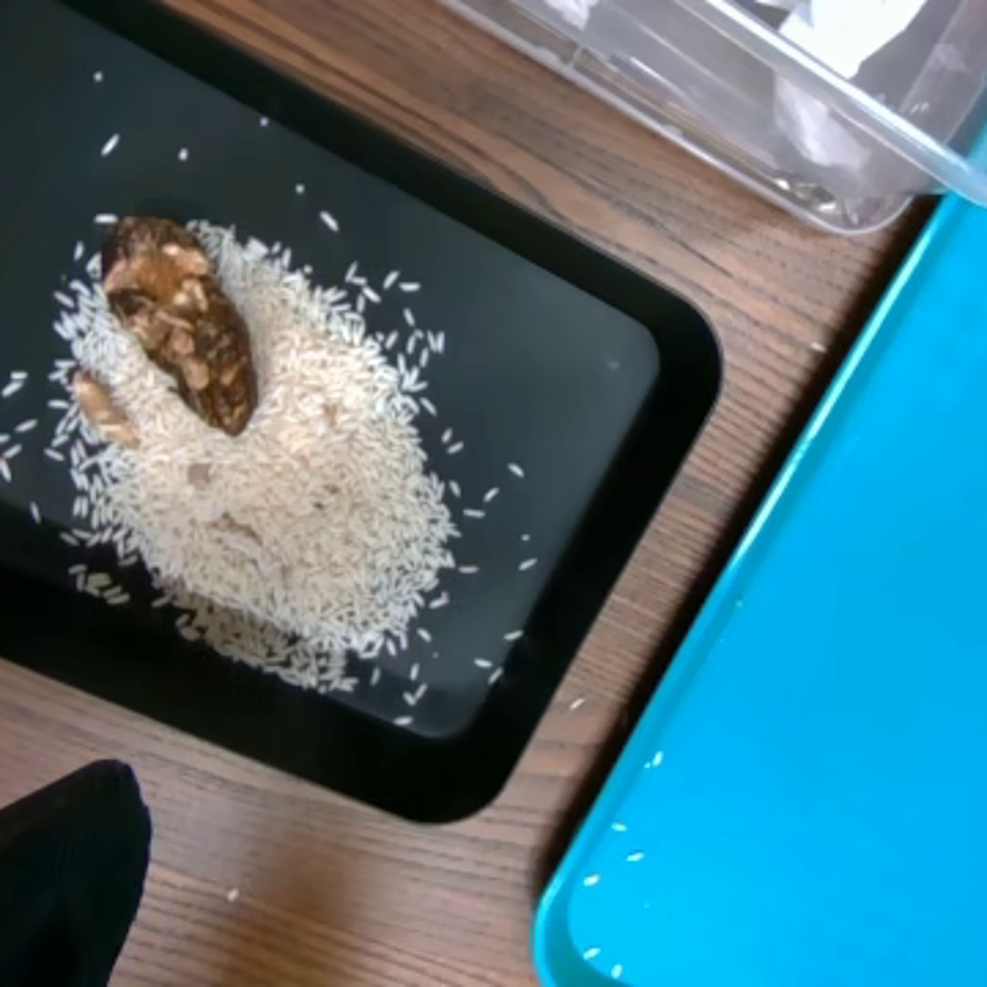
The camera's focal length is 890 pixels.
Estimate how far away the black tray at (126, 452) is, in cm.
28.0
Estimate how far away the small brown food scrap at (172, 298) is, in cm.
25.9
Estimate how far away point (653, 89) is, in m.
0.28
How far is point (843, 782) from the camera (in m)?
0.35
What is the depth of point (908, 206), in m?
0.30
